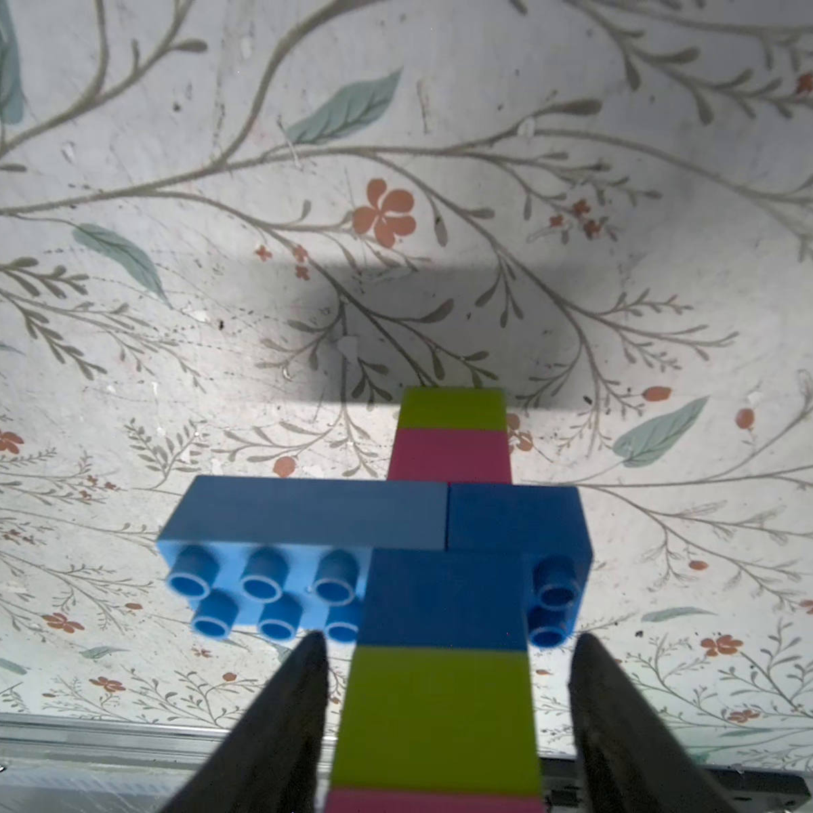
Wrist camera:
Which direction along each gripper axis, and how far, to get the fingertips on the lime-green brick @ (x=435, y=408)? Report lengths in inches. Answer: left by 0.3 in, up by 1.0 in and forward by 2.3 in
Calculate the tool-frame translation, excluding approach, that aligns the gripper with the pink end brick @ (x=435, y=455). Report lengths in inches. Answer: left by 0.2 in and up by 0.8 in
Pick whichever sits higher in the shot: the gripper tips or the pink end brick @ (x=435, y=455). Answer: the pink end brick @ (x=435, y=455)
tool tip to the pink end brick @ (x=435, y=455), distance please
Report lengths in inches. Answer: about 1.8 in
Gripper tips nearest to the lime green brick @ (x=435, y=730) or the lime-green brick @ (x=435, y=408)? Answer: the lime green brick
